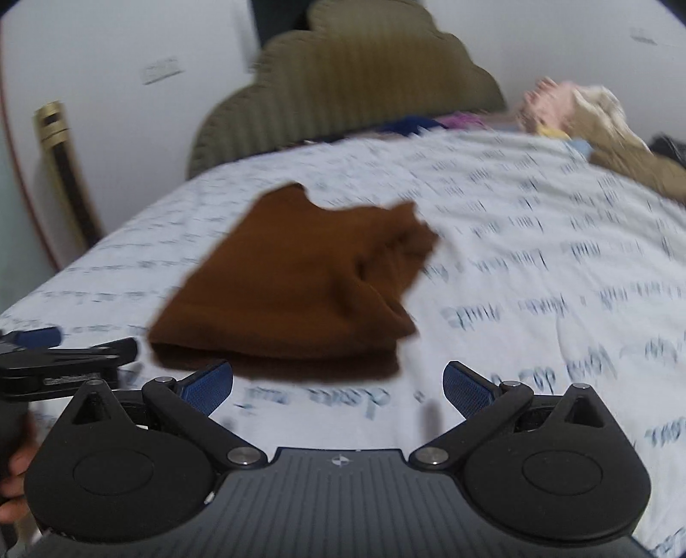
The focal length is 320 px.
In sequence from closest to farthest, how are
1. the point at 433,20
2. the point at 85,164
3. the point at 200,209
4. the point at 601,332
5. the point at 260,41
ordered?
the point at 601,332 < the point at 200,209 < the point at 85,164 < the point at 260,41 < the point at 433,20

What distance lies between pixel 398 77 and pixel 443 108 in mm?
348

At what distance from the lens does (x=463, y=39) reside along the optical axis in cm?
139.7

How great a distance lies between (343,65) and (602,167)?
4.116 feet

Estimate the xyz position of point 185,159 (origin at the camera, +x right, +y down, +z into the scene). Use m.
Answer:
(-0.646, -0.528, 1.126)

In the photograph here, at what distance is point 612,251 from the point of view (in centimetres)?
21.9

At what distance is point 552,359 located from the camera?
16.2 cm

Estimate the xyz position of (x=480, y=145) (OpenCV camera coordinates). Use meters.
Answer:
(0.286, -0.294, 0.570)

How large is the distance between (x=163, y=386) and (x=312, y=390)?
0.117 meters

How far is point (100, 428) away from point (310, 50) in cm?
150.3

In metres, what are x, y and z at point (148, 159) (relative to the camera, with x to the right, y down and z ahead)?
(-0.787, -0.517, 1.048)

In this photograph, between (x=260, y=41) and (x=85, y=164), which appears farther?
(x=260, y=41)

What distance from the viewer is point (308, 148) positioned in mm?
742

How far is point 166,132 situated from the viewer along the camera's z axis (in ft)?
3.411

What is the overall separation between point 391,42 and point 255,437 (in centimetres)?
171.1

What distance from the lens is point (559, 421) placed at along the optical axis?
0.060 m

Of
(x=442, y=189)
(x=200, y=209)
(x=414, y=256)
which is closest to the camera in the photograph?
(x=414, y=256)

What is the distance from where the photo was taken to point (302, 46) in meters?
1.087

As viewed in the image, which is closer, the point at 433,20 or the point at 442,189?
the point at 442,189

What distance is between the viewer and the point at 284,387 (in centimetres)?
19.0

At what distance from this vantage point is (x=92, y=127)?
0.859 meters

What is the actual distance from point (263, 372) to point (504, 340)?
0.525ft

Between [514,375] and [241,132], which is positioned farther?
[241,132]
